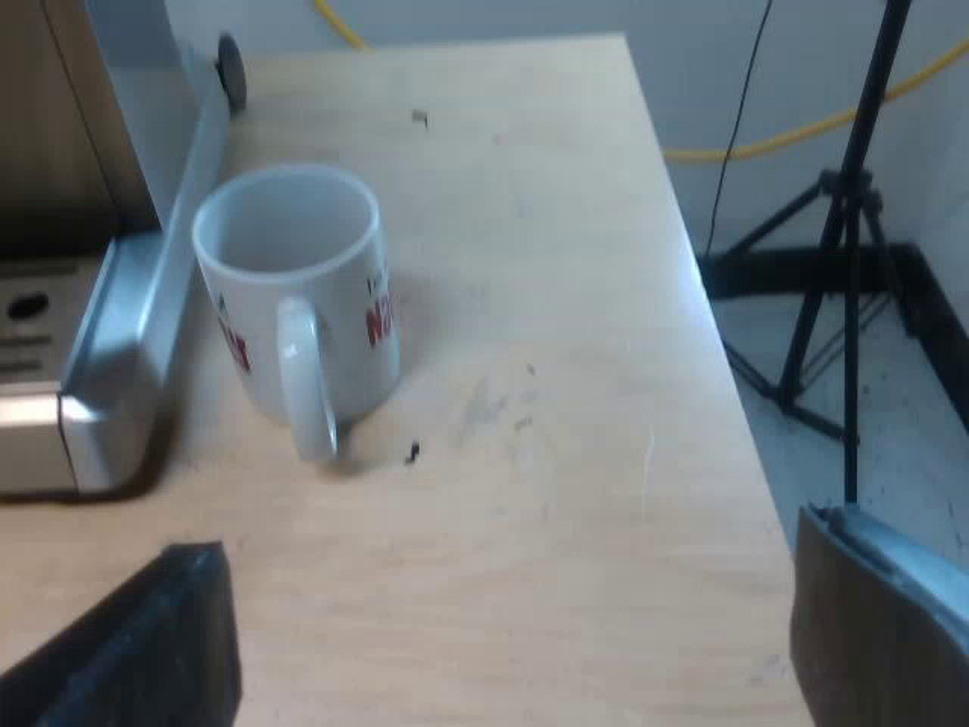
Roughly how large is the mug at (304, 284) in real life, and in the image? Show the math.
Actual size ~ 12.4 cm
Endpoints: (267, 168), (347, 418)
Size in the image = sqrt((347 - 267)**2 + (418 - 168)**2) = 262 px
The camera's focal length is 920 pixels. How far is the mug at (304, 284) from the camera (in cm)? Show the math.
Depth = focal length * actual size / size in the image = 920 * 12.4 / 262 = 43.5 cm
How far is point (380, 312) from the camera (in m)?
0.43
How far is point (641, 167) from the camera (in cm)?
60.0
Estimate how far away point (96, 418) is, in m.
0.40
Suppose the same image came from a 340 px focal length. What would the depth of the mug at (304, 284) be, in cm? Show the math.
Depth = focal length * actual size / size in the image = 340 * 12.4 / 262 = 16.1 cm
